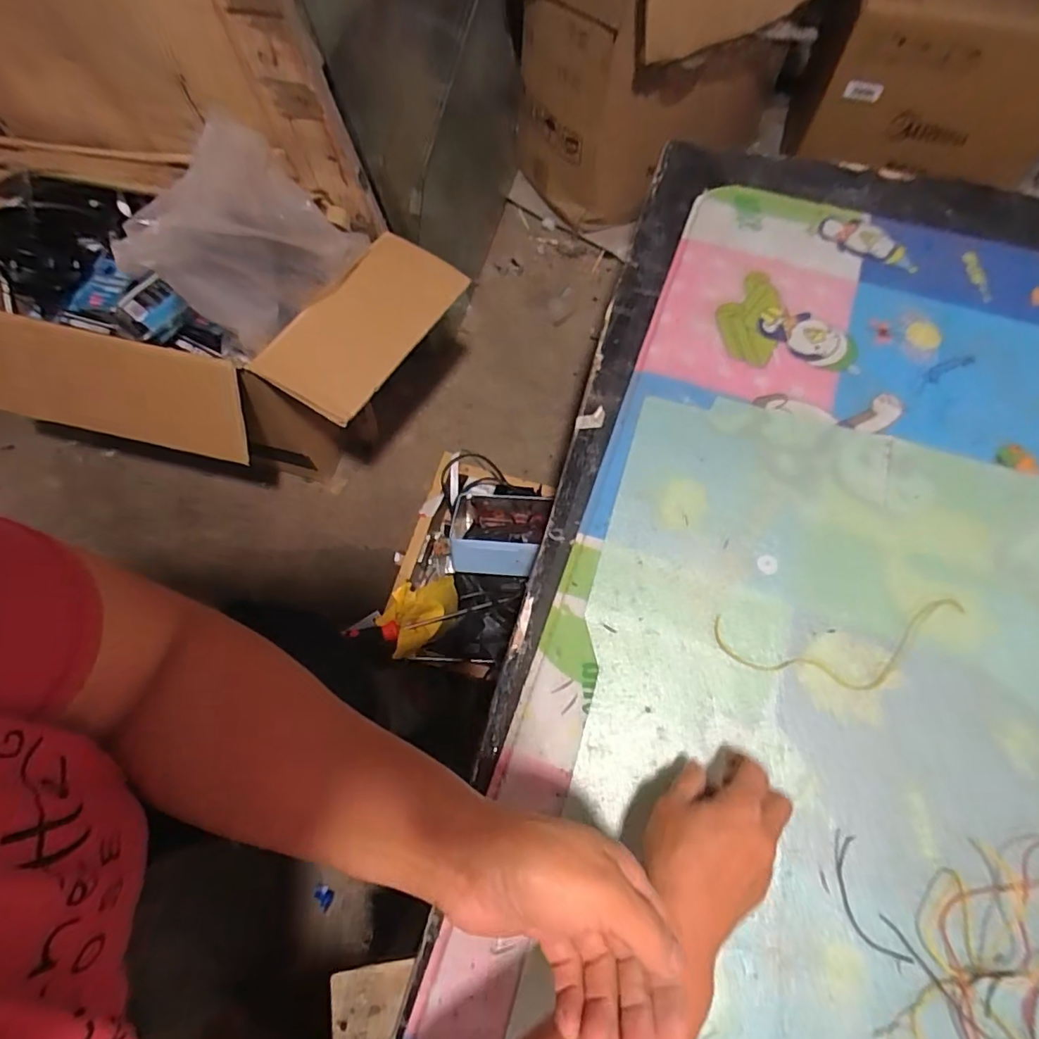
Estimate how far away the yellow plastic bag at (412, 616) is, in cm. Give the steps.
Edge pixels: (382, 635), (453, 577)
Actual size ≈ 11.5 cm
Size in the image = √((453 − 382)² + (635 − 577)²) = 92 px
Focal length ≈ 550 px
Distance from the camera = focal length × actual size ÷ size in the image = 550 × 11.5 ÷ 92 = 68.8 cm
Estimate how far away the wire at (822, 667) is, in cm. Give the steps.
Edge pixels: (713, 635), (964, 613)
Actual size ≈ 22.3 cm
Size in the image = √((964 − 713)² + (635 − 613)²) = 252 px
Distance from the camera = focal length × actual size ÷ size in the image = 550 × 22.3 ÷ 252 = 48.7 cm
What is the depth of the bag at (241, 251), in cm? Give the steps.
Edge pixels: (196, 141), (354, 266)
Actual size ≈ 20.8 cm
Size in the image = √((354 − 196)² + (266 − 141)²) = 201 px
Distance from the camera = focal length × actual size ÷ size in the image = 550 × 20.8 ÷ 201 = 56.9 cm
